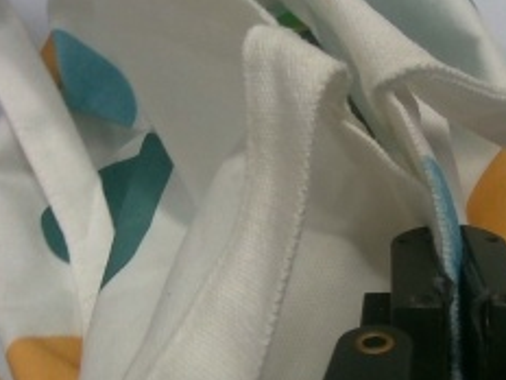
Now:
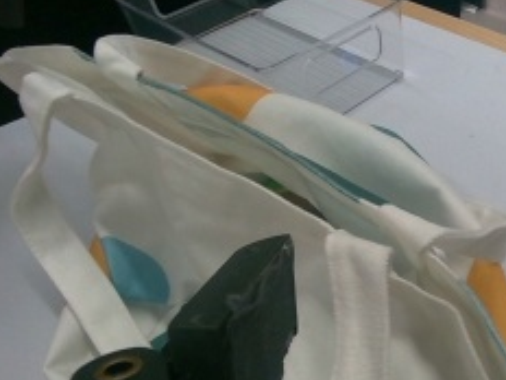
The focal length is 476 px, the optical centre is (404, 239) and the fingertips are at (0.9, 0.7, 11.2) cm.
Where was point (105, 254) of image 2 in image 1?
[55, 52]
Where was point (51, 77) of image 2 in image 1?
out of view
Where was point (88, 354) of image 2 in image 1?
[20, 167]
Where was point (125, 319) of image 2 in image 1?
[68, 131]
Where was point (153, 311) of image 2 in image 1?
[105, 129]
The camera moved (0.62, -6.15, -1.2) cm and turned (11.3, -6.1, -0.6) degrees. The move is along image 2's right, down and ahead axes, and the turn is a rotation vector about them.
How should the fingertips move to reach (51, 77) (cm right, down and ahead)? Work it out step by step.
In image 1: out of view, so can't triangulate
Depth ≈ 23.2 cm
Right of the camera ≈ -17.4 cm
Down from the camera ≈ -8.0 cm
Offset = (right, down, depth) - fingertips = (-17.4, -8.0, 23.2) - (0.9, 0.7, 11.2) = (-18.3, -8.7, 12.0) cm
Between the fingers? no
